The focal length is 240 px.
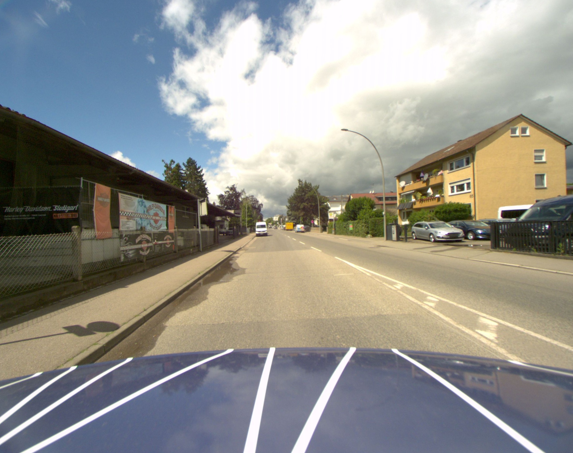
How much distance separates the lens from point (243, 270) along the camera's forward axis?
9.53 metres

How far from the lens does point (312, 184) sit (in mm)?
56630

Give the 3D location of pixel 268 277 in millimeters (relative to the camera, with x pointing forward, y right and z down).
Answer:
(7760, -614, 1684)

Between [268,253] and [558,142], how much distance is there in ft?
112

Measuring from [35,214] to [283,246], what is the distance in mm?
14920

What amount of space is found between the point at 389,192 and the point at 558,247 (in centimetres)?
6538

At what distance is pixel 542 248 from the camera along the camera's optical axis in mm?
9910

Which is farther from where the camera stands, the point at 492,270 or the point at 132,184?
the point at 132,184

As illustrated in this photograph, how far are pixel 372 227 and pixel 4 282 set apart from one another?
84.4ft

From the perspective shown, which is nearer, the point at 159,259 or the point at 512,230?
the point at 159,259

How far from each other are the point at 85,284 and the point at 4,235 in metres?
3.36

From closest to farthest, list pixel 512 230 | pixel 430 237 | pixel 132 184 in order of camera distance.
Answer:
pixel 512 230 < pixel 132 184 < pixel 430 237

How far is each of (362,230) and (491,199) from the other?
44.6ft

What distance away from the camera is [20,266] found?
636 cm

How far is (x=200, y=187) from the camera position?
6913 centimetres

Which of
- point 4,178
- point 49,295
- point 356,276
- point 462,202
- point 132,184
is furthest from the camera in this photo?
point 462,202

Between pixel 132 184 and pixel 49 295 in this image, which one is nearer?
pixel 49 295

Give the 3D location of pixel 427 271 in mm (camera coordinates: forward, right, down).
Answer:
(8284, 4703, 1533)

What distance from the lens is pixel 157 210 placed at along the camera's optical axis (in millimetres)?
11387

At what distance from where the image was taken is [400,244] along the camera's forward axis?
59.4 ft

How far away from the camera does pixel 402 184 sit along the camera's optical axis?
3866 cm

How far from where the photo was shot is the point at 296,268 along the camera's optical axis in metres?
9.27

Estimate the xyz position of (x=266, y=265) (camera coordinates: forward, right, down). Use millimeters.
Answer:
(10523, -937, 1737)
